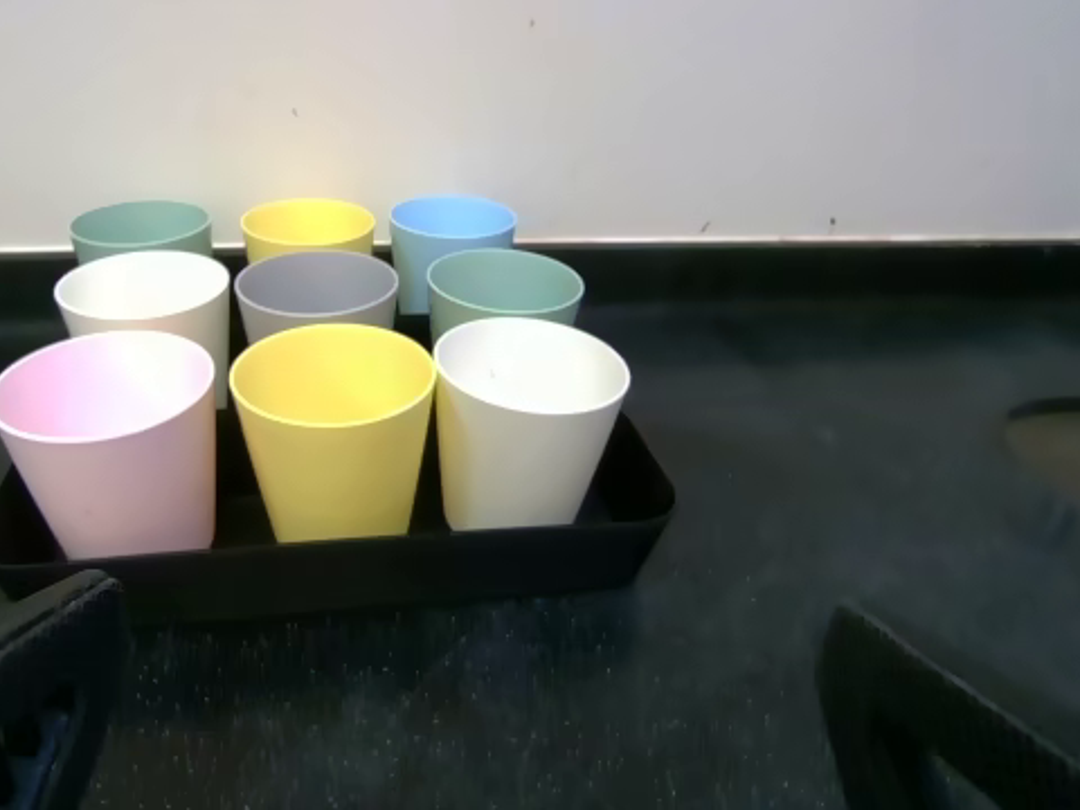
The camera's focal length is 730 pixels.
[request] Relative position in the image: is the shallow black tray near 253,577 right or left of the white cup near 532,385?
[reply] Left.
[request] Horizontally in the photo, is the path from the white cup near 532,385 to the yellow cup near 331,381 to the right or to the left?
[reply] Left.
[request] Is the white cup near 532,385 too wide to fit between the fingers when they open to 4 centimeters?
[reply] Yes.
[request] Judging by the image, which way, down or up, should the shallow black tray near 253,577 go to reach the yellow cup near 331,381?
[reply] Up.
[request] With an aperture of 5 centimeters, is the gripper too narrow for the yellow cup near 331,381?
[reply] Yes.
